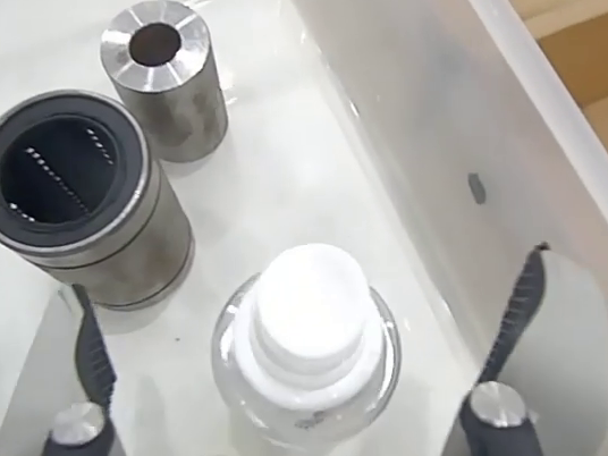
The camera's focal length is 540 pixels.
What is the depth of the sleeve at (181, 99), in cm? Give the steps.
True size ≈ 6.0 cm
Opposite edges: (134, 4), (208, 153)
Apparent size = √((208 - 134)² + (153 - 4)²) = 166 px
Distance = focal length · true size / apparent size = 540 · 6.0 / 166 = 19.5 cm
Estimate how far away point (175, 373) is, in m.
0.206
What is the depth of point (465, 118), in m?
0.157
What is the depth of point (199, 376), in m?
0.206
